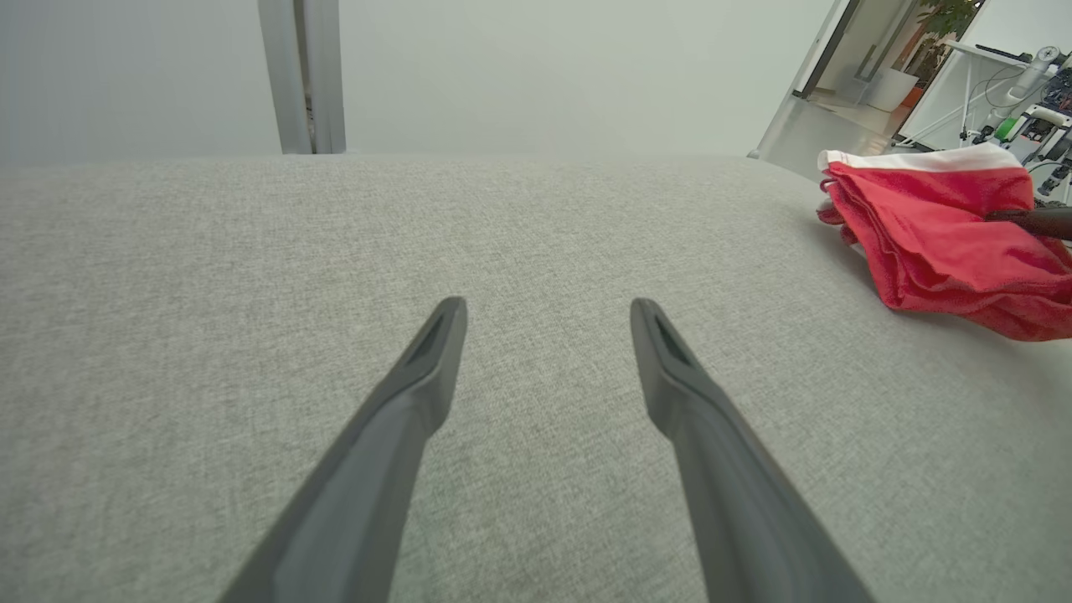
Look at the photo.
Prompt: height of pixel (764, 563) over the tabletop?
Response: 6.6 centimeters

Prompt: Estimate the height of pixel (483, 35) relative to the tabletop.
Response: 2.2 centimeters

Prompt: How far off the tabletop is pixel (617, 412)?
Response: 0.0 centimeters

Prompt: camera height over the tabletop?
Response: 11.6 centimeters

